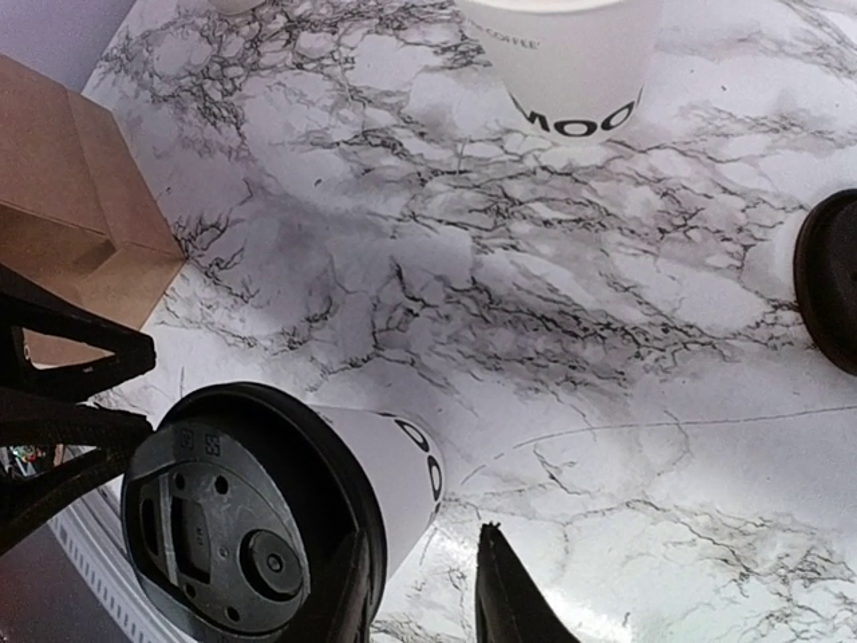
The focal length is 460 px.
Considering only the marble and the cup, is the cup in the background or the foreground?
The foreground.

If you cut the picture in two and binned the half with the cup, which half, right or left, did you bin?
Right.

